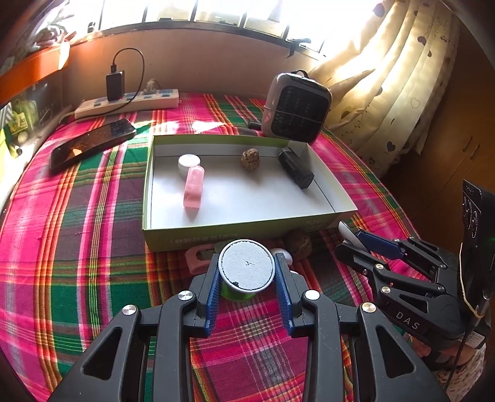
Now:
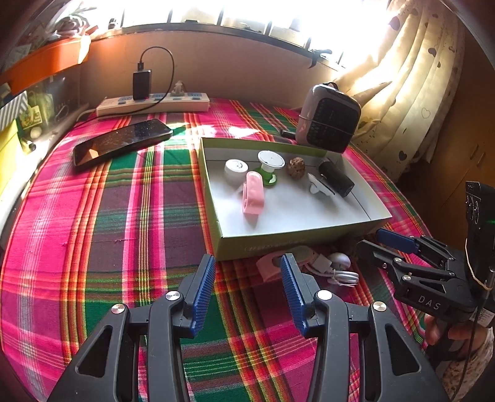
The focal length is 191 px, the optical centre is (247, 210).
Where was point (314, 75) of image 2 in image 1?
[292, 65]
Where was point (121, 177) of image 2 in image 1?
[86, 177]
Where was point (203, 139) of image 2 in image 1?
[155, 137]
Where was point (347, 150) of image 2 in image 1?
[322, 139]
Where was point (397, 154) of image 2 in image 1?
[385, 144]
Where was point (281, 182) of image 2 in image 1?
[233, 175]
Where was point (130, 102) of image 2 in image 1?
[104, 103]
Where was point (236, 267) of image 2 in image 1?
[168, 258]
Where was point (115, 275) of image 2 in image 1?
[73, 262]
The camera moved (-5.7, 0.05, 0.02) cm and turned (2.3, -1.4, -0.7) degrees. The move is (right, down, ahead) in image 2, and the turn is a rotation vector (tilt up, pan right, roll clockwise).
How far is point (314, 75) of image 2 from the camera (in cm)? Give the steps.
Same point in image 1: (292, 65)
Lens distortion: too large to triangulate
Depth by eye ≈ 47.4 cm
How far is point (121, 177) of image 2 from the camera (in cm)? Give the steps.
Same point in image 1: (86, 177)
Lens distortion: too large to triangulate
Depth by eye ≈ 18.8 cm
